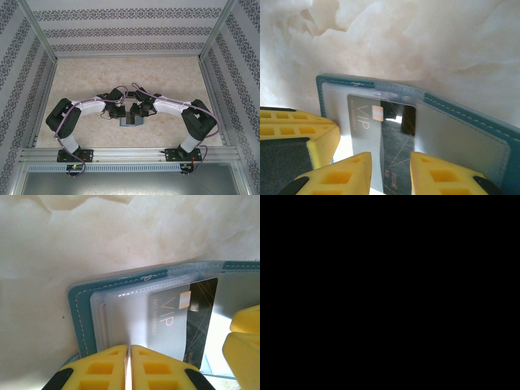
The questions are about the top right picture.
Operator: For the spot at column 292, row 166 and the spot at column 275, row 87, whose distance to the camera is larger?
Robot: spot at column 275, row 87
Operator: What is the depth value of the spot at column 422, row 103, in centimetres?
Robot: 9.6
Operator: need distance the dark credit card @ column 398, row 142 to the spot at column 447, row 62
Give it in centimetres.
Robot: 6.1
